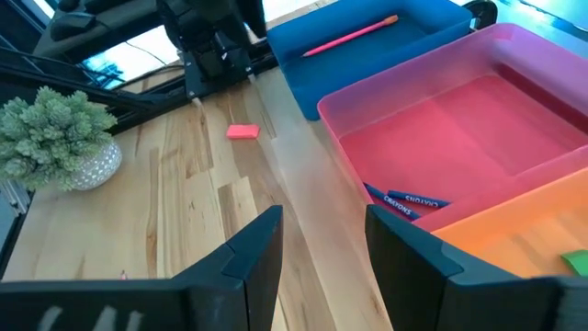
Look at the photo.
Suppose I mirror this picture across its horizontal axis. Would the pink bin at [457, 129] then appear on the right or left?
right

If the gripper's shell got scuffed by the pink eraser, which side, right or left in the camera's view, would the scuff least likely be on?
right

